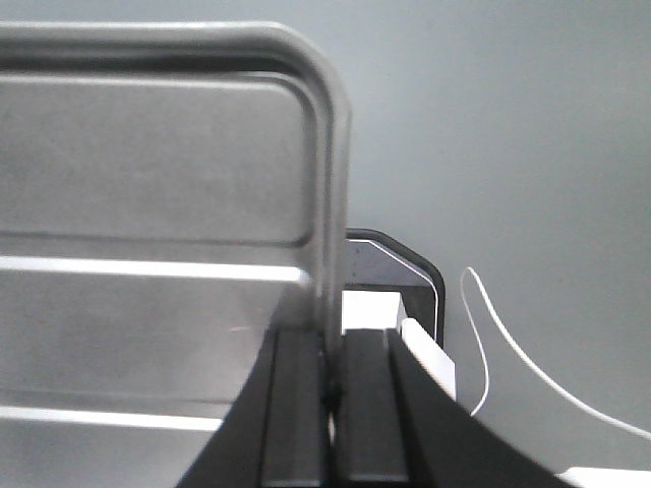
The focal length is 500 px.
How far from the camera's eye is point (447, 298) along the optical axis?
43.03 inches

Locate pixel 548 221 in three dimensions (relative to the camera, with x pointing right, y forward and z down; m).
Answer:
(0.457, 1.021, -0.011)

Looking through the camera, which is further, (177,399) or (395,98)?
(395,98)

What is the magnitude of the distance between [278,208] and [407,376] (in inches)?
2.04

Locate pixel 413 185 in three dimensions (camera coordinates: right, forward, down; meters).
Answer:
(0.164, 0.909, -0.074)

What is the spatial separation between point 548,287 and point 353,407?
1062mm

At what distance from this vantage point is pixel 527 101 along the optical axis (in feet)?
2.917

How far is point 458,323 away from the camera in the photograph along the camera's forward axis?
3.606 ft

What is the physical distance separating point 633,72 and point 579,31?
0.205m

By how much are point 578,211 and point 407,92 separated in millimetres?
444

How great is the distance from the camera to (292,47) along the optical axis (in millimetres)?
108

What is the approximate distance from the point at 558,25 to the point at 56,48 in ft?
3.573

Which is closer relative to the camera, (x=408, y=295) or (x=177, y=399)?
(x=177, y=399)

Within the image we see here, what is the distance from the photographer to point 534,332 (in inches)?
40.70

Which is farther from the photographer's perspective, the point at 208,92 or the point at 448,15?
the point at 448,15

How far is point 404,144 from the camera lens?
2.986ft

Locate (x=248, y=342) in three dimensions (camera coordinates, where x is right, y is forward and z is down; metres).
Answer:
(-0.020, 0.135, 0.031)

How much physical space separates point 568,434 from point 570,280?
33.4 centimetres

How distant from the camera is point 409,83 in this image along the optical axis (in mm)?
910

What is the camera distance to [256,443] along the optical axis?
80mm

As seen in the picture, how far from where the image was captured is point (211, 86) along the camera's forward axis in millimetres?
117
